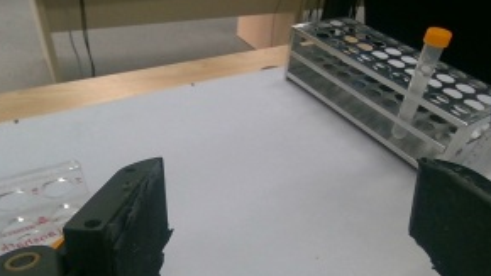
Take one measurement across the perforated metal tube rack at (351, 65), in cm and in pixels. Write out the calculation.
Actual size: about 25.5 cm
Edge pixels: (293, 26), (485, 147)
Apparent size = sqrt((485 - 293)^2 + (147 - 26)^2) = 227 px
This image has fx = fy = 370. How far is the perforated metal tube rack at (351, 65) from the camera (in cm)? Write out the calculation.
Distance from the camera = focal length * actual size / apparent size = 370 * 25.5 / 227 = 41.6 cm
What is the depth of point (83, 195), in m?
0.21
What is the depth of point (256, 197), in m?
0.33
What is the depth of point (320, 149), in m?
0.39
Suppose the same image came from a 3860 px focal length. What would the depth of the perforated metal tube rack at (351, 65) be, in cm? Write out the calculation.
Distance from the camera = focal length * actual size / apparent size = 3860 * 25.5 / 227 = 433.6 cm
